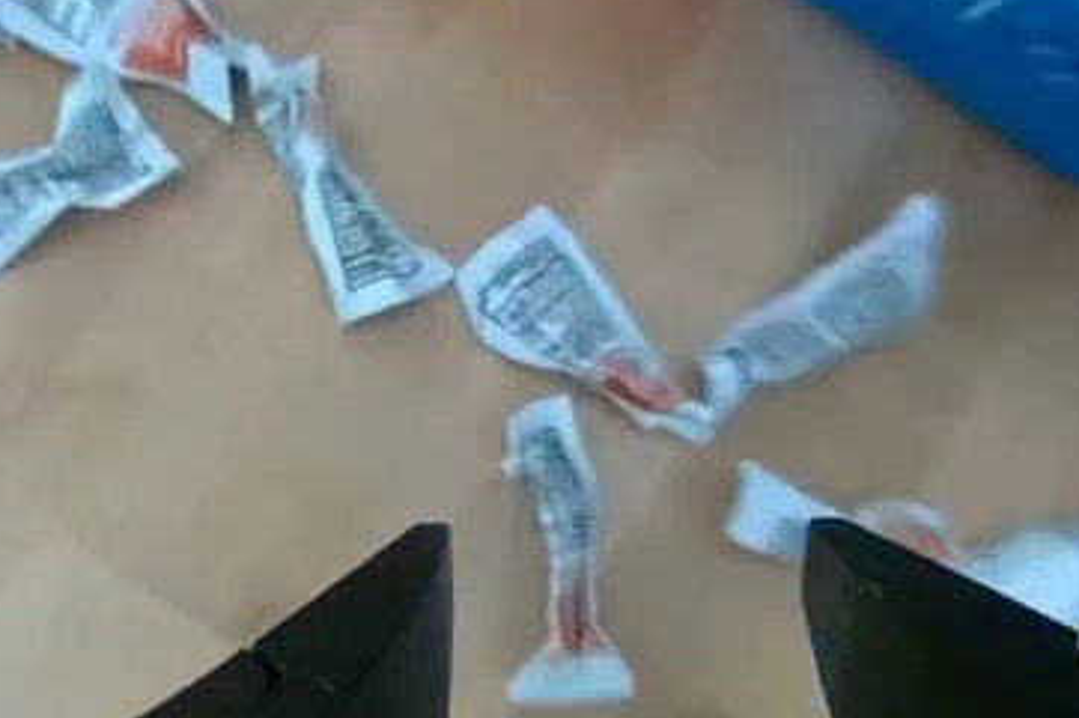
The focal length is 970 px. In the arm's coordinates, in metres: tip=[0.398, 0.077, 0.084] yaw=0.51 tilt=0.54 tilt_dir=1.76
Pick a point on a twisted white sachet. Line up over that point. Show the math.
Twisted white sachet: at (561, 564)
Spot straight below the gripper: (502, 549)
Offset right in the picture ≈ 0.012 m
Offset up in the picture ≈ -0.003 m
Picture right, in the arm's axes = (cos(yaw), sin(yaw)) = (cos(0.51), sin(0.51)) = (0.873, 0.488)
Picture up, in the arm's axes = (-sin(yaw), cos(yaw)) = (-0.488, 0.873)
Move = offset right · picture right + offset up · picture up = 0.012 · (0.873, 0.488) + (-0.003) · (-0.488, 0.873) = (0.012, 0.003) m
New position = tip + move = (0.398, 0.077) + (0.012, 0.003) = (0.410, 0.080) m
Length of the move = √(0.012² + 0.003²) = 0.012 m
Lined up already (within 0.02 m)? 0.012 < 0.02, so yes
